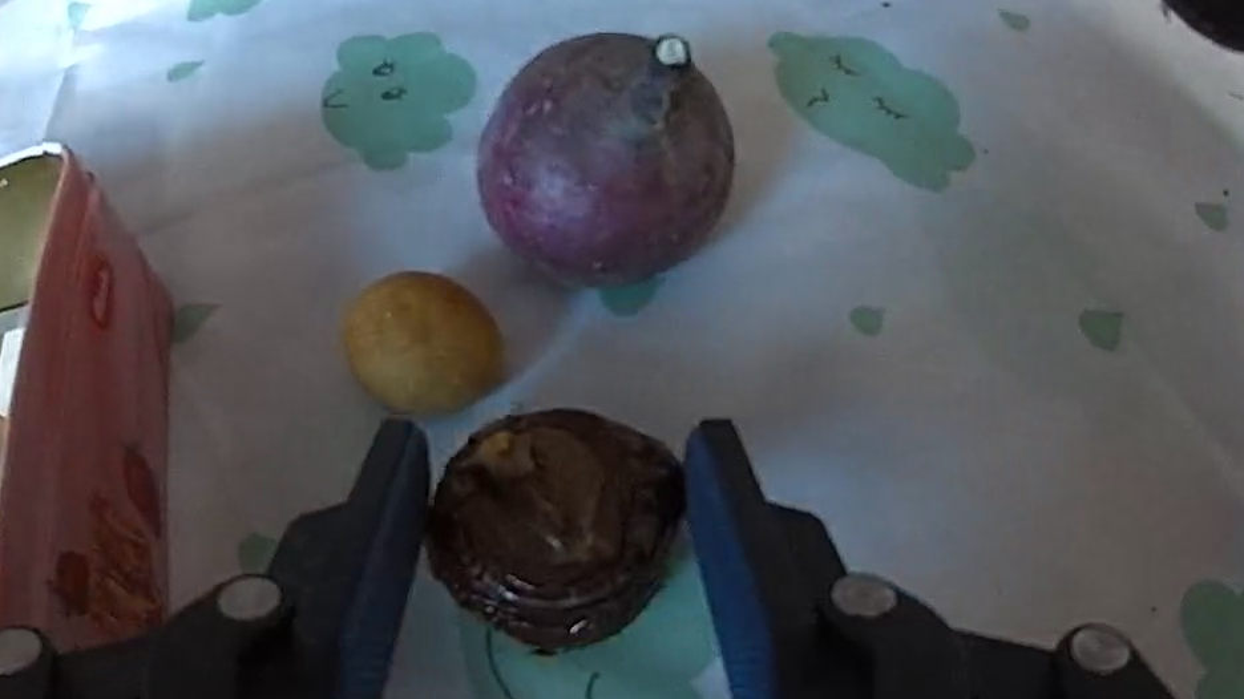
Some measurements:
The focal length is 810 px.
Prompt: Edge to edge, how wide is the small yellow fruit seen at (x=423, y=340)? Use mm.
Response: Just about 27 millimeters.

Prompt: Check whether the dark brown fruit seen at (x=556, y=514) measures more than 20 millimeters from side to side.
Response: yes

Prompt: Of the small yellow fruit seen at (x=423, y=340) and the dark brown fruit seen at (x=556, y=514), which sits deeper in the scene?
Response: Looks like the small yellow fruit.

